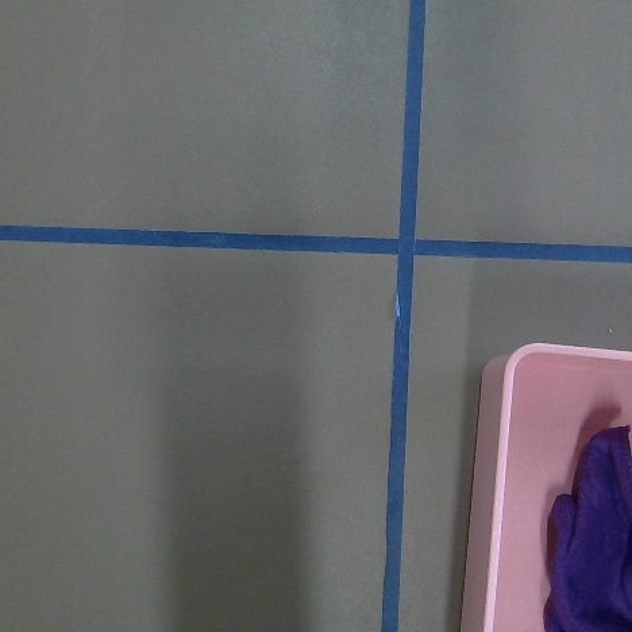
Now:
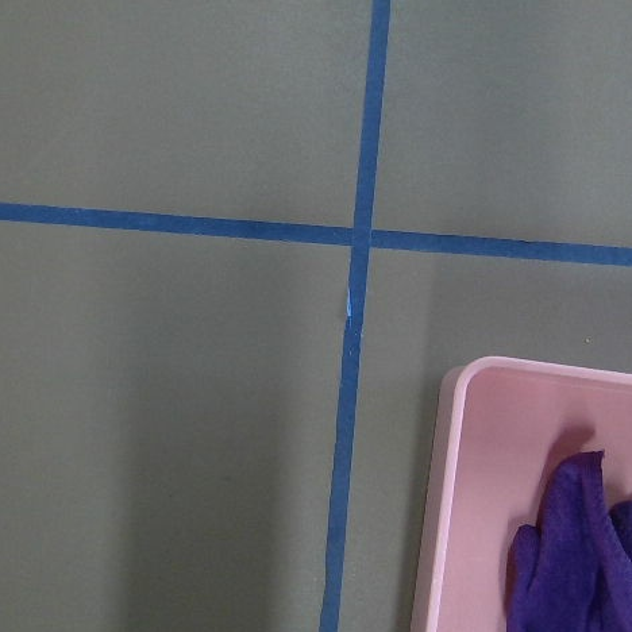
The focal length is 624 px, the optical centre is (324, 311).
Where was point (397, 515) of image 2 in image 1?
[448, 490]
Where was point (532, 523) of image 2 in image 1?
[568, 492]
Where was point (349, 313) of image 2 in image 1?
[398, 314]
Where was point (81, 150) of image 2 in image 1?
[156, 179]
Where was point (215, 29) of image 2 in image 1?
[270, 68]
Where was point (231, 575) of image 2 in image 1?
[303, 549]
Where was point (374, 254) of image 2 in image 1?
[419, 261]
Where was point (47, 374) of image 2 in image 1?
[134, 377]
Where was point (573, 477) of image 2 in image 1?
[604, 449]
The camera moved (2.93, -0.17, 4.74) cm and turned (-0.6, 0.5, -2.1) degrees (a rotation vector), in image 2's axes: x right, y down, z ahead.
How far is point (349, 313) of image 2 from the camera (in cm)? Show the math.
Match in image 1: (398, 314)
Lens distortion: small
With the camera's turn undone = (398, 314) rotated by (0.6, -0.5, 2.1) degrees = (392, 310)
Disparity in x = 392 - 349 = 43 px
Pixels from centre = 392 - 324 = 68 px
Depth = (focal length · move right - pixels from centre · move ahead) / disparity = (624 · 2.93 - 68 · 4.74) / 43 = (1828.32 - 322.32) / 43 = 1506 / 43 = 35.0 cm
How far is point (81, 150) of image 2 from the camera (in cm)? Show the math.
Match in image 1: (156, 179)
Lens distortion: small
With the camera's turn undone = (156, 179) rotated by (0.6, -0.5, 2.1) degrees = (155, 166)
Disparity in x = 155 - 81 = 74 px
Pixels from centre = 155 - 324 = -169 px
Depth = (focal length · move right - pixels from centre · move ahead) / disparity = (624 · 2.93 - (-169) · 4.74) / 74 = (1828.32 - (-801.06)) / 74 = 2629.38 / 74 = 35.5 cm
